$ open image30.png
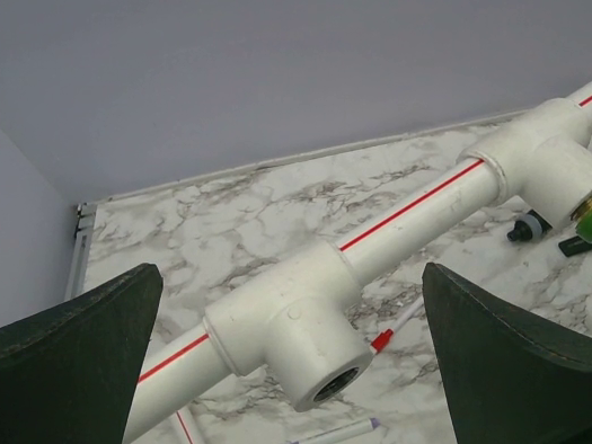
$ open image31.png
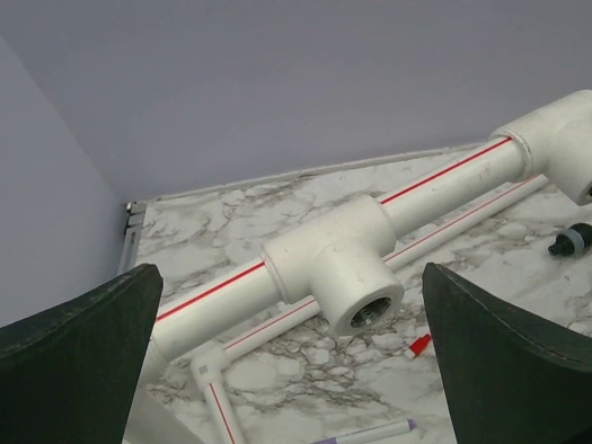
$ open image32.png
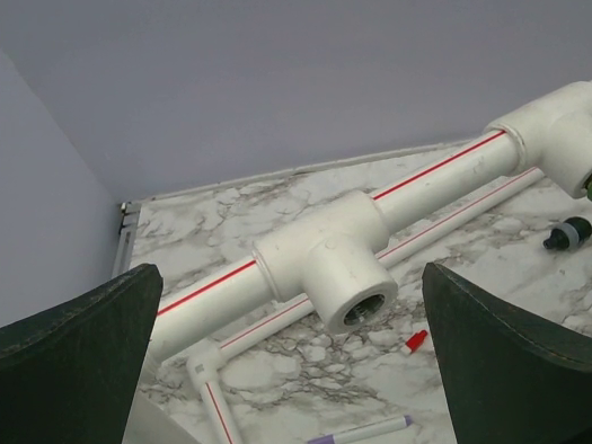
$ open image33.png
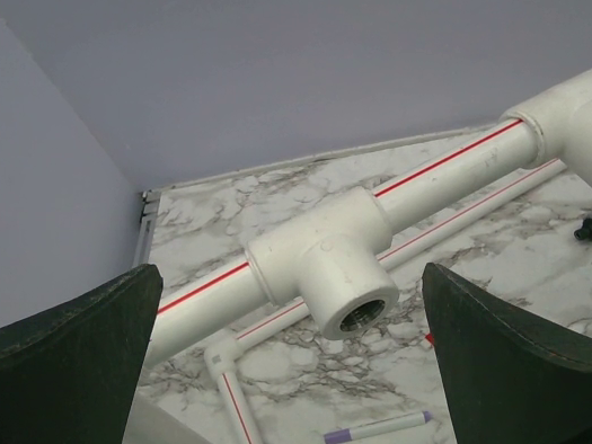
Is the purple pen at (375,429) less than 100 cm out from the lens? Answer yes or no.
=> Yes
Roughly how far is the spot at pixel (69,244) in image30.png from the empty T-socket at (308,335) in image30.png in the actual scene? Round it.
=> Around 74 cm
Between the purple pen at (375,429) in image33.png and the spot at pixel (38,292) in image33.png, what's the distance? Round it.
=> Around 45 cm
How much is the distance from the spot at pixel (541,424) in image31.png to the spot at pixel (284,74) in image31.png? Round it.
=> Around 66 cm
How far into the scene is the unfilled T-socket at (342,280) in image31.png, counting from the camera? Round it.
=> Around 19 cm
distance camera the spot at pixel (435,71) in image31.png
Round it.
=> Around 69 cm
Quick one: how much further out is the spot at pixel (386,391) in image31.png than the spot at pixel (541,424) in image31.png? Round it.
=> Around 47 cm
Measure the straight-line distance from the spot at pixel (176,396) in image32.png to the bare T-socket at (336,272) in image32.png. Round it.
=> Around 47 cm
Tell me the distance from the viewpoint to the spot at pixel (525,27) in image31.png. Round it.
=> Around 64 cm
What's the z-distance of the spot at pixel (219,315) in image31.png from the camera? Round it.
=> Around 20 cm
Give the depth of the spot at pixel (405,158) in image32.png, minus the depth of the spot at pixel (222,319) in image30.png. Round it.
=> 61 cm
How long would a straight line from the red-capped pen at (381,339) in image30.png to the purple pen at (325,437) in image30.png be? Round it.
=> Around 13 cm
